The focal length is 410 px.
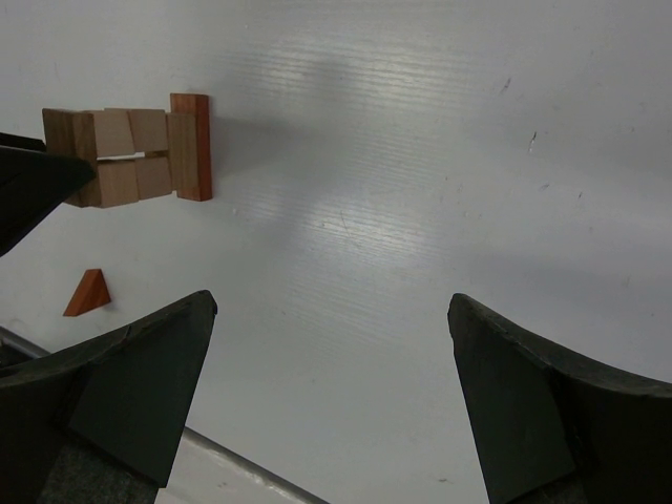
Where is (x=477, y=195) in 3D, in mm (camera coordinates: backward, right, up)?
(-271, 87, 36)

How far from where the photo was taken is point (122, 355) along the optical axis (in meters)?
0.090

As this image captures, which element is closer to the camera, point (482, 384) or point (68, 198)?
point (482, 384)

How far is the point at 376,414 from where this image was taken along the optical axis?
35.6 centimetres

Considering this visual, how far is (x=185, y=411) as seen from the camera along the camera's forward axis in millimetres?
125

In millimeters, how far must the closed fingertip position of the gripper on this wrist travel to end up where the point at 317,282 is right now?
198

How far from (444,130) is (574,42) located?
84 mm

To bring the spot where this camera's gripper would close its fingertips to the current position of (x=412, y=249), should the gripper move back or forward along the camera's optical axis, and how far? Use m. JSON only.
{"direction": "forward", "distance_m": 0.152}

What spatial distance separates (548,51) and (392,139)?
10.5cm

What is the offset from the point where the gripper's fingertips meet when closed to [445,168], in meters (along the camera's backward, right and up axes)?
(-0.126, 0.073, 0.073)

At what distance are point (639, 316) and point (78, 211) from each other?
537 mm

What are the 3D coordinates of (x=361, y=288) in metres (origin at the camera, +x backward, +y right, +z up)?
(-0.329, 0.014, -0.030)

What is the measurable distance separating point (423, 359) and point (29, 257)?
0.534 m

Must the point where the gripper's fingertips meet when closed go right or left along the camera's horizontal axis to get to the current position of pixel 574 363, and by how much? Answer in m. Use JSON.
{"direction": "right", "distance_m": 0.052}

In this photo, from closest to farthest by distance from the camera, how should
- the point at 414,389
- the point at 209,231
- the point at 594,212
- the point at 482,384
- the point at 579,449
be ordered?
the point at 579,449
the point at 482,384
the point at 594,212
the point at 414,389
the point at 209,231

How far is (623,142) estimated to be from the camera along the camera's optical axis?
228mm

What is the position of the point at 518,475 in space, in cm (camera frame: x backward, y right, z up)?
(-8.9, 3.8, -4.9)

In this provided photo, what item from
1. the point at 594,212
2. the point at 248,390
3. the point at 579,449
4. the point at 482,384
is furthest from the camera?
the point at 248,390

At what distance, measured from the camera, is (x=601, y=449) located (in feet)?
0.200

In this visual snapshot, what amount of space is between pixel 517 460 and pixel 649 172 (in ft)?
0.687

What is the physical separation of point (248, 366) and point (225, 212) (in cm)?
15.6

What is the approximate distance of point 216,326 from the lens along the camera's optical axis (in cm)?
41.6

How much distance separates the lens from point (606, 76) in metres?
0.223

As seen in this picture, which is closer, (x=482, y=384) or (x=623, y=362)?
(x=482, y=384)

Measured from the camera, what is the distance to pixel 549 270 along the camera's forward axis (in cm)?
26.3

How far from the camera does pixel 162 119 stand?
0.310 m

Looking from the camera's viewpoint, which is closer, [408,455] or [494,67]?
[494,67]
